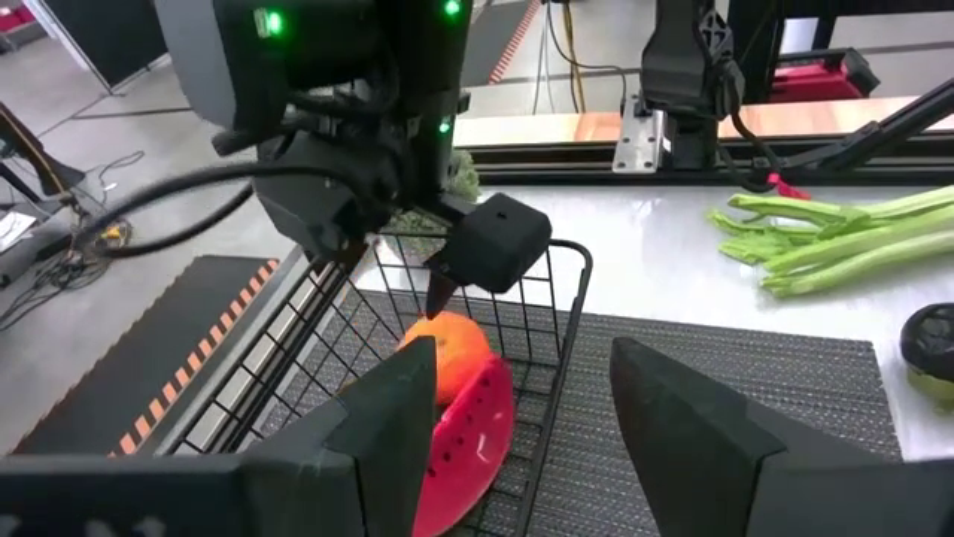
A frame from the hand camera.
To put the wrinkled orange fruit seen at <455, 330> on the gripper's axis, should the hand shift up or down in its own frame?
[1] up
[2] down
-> [2]
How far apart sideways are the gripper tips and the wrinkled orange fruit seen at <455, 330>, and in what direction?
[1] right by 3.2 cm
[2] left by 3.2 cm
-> [2]
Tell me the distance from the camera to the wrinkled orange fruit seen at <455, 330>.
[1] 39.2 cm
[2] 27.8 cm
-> [1]
